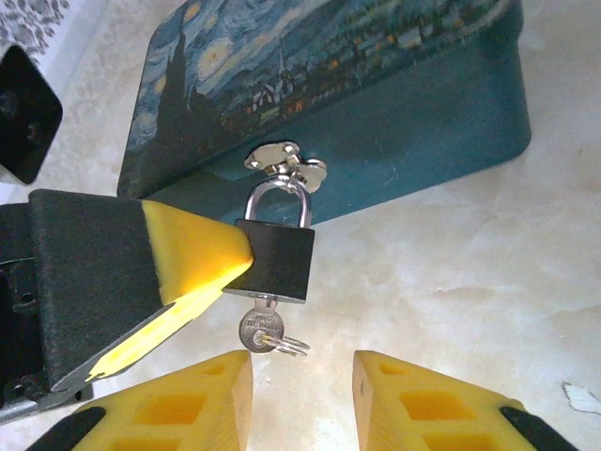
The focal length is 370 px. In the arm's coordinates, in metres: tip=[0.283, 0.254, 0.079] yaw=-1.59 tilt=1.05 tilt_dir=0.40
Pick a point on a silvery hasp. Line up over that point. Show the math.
Silvery hasp: pixel (286, 169)
Going straight down, the gripper lands at: (403, 384)
Gap right in the image ≈ -0.014 m
Gap up in the image ≈ 0.075 m
Image right, in the arm's axes = (cos(yaw), sin(yaw)) = (cos(-1.59), sin(-1.59)) = (-0.019, -1.000)
Image up, in the arm's axes = (-sin(yaw), cos(yaw)) = (1.000, -0.019)
Move = gap right × image right + gap up × image up = -0.014 × (-0.019, -1.000) + 0.075 × (1.000, -0.019) = (0.075, 0.013) m
Goal = tip + move = (0.283, 0.254) + (0.075, 0.013) = (0.358, 0.267) m
Distance to move = √(0.075² + 0.013²) = 0.076 m
Lined up before the move (within 0.02 m)? 0.076 ≥ 0.02, so no
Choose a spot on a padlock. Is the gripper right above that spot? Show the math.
Padlock: pixel (274, 261)
Going straight down, the gripper lands at: (403, 384)
Gap right in the image ≈ -0.024 m
Gap up in the image ≈ 0.040 m
Image right, in the arm's axes = (cos(yaw), sin(yaw)) = (cos(-1.59), sin(-1.59)) = (-0.019, -1.000)
Image up, in the arm's axes = (-sin(yaw), cos(yaw)) = (1.000, -0.019)
Move = gap right × image right + gap up × image up = -0.024 × (-0.019, -1.000) + 0.040 × (1.000, -0.019) = (0.040, 0.023) m
Goal = tip + move = (0.283, 0.254) + (0.040, 0.023) = (0.323, 0.277) m
Distance to move = √(0.040² + 0.023²) = 0.046 m
Lined up (within 0.02 m)? 0.046 ≥ 0.02, so no
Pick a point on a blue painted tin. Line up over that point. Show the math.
Blue painted tin: pixel (423, 132)
Going straight down, the gripper lands at: (403, 384)
Gap right in the image ≈ 0.035 m
Gap up in the image ≈ 0.078 m
Image right, in the arm's axes = (cos(yaw), sin(yaw)) = (cos(-1.59), sin(-1.59)) = (-0.019, -1.000)
Image up, in the arm's axes = (-sin(yaw), cos(yaw)) = (1.000, -0.019)
Move = gap right × image right + gap up × image up = 0.035 × (-0.019, -1.000) + 0.078 × (1.000, -0.019) = (0.077, -0.036) m
Goal = tip + move = (0.283, 0.254) + (0.077, -0.036) = (0.360, 0.218) m
Distance to move = √(0.077² + (-0.036)²) = 0.085 m
Lined up before the move (within 0.02 m)? 0.085 ≥ 0.02, so no
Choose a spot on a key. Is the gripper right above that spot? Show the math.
Key: pixel (259, 329)
Going straight down, the gripper lands at: (403, 384)
Gap right in the image ≈ -0.032 m
Gap up in the image ≈ 0.017 m
Image right, in the arm's axes = (cos(yaw), sin(yaw)) = (cos(-1.59), sin(-1.59)) = (-0.019, -1.000)
Image up, in the arm's axes = (-sin(yaw), cos(yaw)) = (1.000, -0.019)
Move = gap right × image right + gap up × image up = -0.032 × (-0.019, -1.000) + 0.017 × (1.000, -0.019) = (0.018, 0.032) m
Goal = tip + move = (0.283, 0.254) + (0.018, 0.032) = (0.301, 0.286) m
Distance to move = √(0.018² + 0.032²) = 0.037 m
Lined up (within 0.02 m)? 0.037 ≥ 0.02, so no
